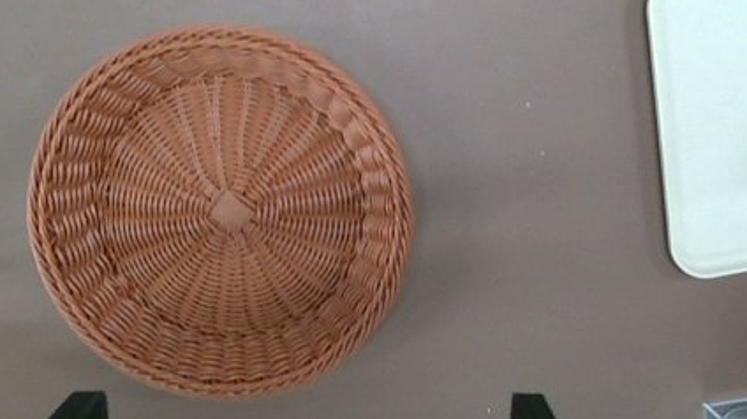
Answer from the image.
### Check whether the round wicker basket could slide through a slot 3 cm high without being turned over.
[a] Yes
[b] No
b

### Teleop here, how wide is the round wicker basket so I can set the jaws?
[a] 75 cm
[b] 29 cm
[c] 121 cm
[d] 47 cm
b

